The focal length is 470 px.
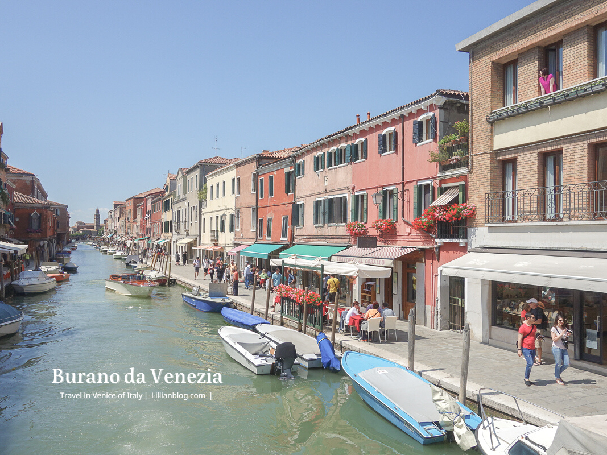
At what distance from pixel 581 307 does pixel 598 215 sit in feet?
7.29

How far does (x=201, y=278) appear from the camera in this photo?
35.1 m

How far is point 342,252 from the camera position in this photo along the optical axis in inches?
810

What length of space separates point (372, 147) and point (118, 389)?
13.3 m

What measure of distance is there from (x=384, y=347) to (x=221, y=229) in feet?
95.3

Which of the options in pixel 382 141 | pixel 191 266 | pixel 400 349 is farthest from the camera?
pixel 191 266

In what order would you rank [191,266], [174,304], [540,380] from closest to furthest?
1. [540,380]
2. [174,304]
3. [191,266]

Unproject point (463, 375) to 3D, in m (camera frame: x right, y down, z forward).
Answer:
(3.20, 2.95, 9.45)

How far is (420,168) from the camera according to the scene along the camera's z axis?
1702 centimetres

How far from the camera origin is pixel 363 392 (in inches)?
423

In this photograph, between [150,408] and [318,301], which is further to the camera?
[318,301]

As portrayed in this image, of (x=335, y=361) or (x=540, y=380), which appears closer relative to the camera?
(x=540, y=380)

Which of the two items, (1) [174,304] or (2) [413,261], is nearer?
(2) [413,261]

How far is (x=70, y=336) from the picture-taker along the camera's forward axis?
18.6m

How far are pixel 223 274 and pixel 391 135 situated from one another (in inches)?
619

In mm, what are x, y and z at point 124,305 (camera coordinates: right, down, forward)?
(-10191, 4461, 26878)

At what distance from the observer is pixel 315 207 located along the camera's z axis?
81.5ft

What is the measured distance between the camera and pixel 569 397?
360 inches

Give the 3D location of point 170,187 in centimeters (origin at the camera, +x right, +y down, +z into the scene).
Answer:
(-1831, -544, 6484)

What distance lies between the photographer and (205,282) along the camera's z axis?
32191 mm

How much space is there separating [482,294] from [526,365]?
151 inches

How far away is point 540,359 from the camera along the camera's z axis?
11.8 metres

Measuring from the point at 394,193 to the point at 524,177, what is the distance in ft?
19.1
